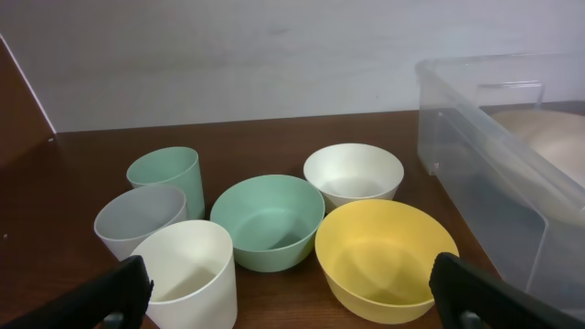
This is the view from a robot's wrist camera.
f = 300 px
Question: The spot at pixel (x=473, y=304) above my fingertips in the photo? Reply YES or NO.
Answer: NO.

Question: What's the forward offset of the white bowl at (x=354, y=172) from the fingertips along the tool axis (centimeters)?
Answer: 29.9 centimeters.

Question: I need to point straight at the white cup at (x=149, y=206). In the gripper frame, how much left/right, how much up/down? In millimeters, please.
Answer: 145 millimeters left, then 97 millimeters down.

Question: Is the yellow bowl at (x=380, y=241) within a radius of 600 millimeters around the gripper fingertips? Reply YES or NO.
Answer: YES.

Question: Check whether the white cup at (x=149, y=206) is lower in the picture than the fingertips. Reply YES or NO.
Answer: NO.

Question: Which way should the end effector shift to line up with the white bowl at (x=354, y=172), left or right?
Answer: Right.

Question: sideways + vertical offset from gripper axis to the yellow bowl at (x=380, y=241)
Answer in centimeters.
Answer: 9.3 centimeters right, then 13.9 centimeters down.

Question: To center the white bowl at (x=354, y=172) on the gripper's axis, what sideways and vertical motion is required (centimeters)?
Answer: 8.5 centimeters right, then 12.0 centimeters down.

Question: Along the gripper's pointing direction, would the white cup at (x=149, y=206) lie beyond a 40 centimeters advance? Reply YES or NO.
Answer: NO.

